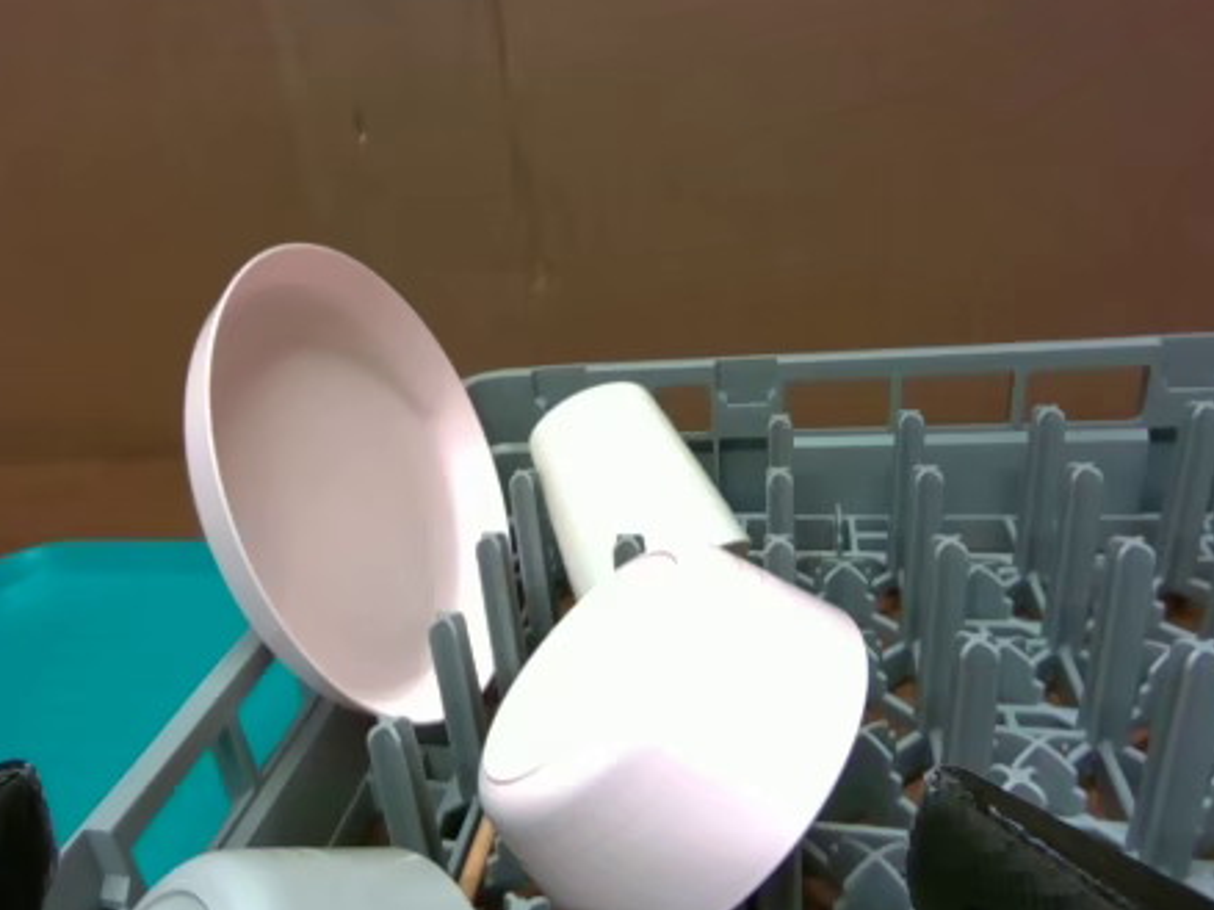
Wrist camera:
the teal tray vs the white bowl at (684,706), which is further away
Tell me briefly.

Probably the teal tray.

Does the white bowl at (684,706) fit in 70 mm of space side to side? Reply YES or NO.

NO

